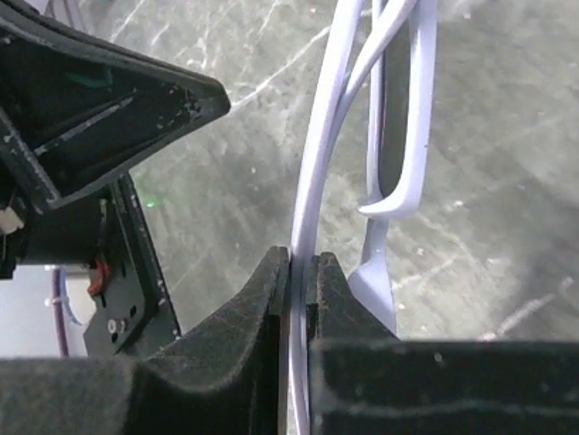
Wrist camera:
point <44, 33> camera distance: 8.1 inches
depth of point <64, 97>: 8.7 inches
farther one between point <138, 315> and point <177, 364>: point <138, 315>
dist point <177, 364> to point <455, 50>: 7.4 inches
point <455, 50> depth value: 8.7 inches
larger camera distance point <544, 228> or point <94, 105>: point <94, 105>
